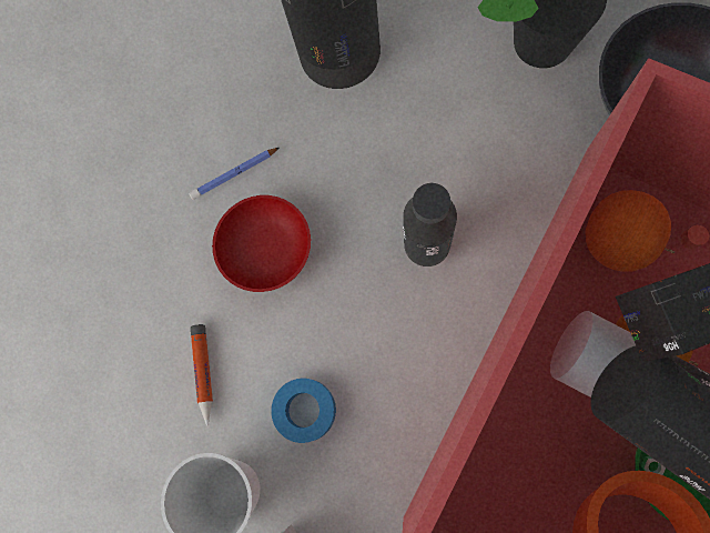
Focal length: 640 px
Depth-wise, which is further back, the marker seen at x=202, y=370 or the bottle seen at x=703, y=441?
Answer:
The marker is further.
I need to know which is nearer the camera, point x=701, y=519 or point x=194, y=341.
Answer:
It's point x=701, y=519.
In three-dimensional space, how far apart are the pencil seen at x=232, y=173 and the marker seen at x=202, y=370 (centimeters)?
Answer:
That's roughly 20.2 cm.
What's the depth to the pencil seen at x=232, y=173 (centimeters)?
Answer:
66.3 cm, roughly.
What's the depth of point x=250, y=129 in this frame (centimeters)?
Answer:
68.2 cm or so.
